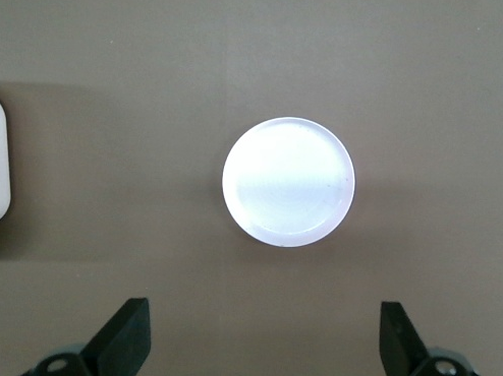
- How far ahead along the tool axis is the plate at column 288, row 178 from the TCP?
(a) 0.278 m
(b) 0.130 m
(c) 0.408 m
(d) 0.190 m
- (c) 0.408 m
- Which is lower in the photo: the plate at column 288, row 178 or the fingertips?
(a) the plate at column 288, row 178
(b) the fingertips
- (b) the fingertips
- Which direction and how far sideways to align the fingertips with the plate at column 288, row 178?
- 0.006 m right
